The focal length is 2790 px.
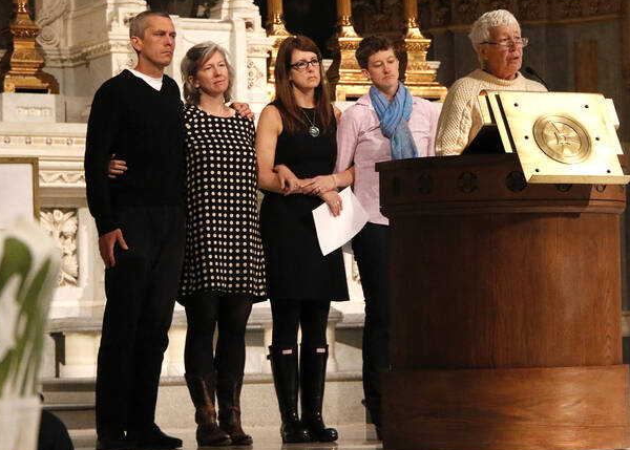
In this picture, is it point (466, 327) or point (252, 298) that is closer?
point (466, 327)

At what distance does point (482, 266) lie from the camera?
7.81 metres

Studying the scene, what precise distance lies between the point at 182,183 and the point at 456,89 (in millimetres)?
1267

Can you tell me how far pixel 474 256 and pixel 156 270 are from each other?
1.63 m

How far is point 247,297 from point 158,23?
974 mm

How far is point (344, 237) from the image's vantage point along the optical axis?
9.57 metres

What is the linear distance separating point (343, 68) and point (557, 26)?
4983 mm

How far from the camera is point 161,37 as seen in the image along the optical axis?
30.7 ft

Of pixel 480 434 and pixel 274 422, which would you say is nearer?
pixel 480 434

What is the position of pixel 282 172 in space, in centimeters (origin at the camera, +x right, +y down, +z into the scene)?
(-11, -18, 954)

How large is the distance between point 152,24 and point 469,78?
4.31ft

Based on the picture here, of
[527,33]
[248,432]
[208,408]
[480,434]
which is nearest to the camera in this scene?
[480,434]

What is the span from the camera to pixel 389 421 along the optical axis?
810 cm

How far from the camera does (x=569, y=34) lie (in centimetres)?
2255

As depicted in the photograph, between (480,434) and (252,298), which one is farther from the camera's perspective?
(252,298)

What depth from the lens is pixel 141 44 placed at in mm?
9404

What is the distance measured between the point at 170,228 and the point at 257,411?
3.90 metres

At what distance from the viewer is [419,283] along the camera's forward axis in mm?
7995

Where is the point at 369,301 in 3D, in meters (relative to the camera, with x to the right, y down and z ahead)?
(0.19, 0.27, 9.85)

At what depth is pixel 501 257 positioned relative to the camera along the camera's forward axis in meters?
7.79

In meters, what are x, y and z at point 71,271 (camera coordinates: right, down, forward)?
(-1.30, 0.25, 14.94)

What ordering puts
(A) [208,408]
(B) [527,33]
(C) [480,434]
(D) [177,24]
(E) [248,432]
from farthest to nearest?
1. (B) [527,33]
2. (D) [177,24]
3. (E) [248,432]
4. (A) [208,408]
5. (C) [480,434]

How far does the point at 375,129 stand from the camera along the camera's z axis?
9.87m
